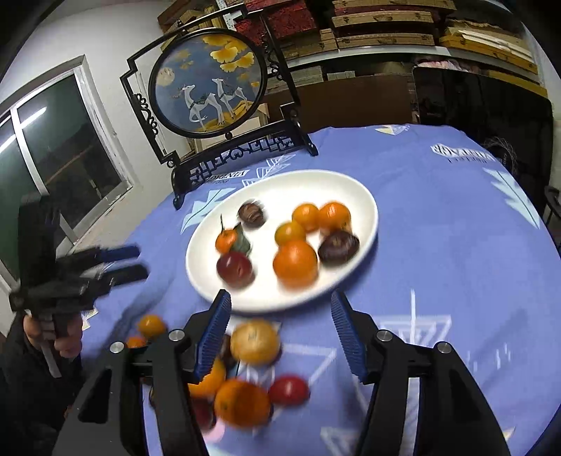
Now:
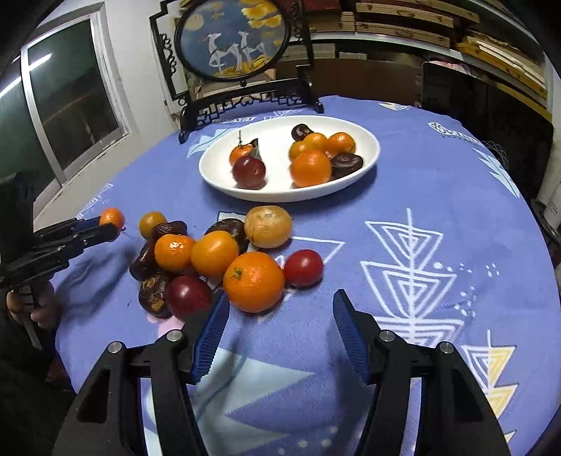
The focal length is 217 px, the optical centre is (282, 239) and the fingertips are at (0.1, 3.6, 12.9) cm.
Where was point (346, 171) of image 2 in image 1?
[338, 260]
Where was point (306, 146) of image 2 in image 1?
[293, 228]
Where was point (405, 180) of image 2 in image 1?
[411, 247]
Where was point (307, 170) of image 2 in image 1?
[291, 270]
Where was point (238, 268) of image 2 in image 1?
[224, 403]
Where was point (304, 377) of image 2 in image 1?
out of view
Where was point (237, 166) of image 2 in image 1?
[220, 266]
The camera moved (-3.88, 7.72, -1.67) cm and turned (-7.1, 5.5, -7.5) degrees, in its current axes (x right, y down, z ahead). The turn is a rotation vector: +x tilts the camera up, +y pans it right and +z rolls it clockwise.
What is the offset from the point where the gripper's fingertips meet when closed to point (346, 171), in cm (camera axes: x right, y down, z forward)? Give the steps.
In image 1: (338, 260)
Lens distortion: too large to triangulate
Depth ≈ 23.3 cm
Right of the camera ≈ 7.4 cm
Down from the camera ≈ -7.8 cm
Offset = (right, down, depth) - fingertips = (7.4, -7.8, 23.3) - (0.1, 3.6, 12.9) = (7.3, -11.4, 10.4) cm
Between the fingers? no
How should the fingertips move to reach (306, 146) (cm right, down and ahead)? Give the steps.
In image 1: (293, 228)
Lens distortion: too large to triangulate
Depth ≈ 26.0 cm
Right of the camera ≈ 3.1 cm
Down from the camera ≈ -12.0 cm
Offset = (right, down, depth) - fingertips = (3.1, -12.0, 26.0) - (0.1, 3.6, 12.9) = (3.0, -15.6, 13.1) cm
Between the fingers? no
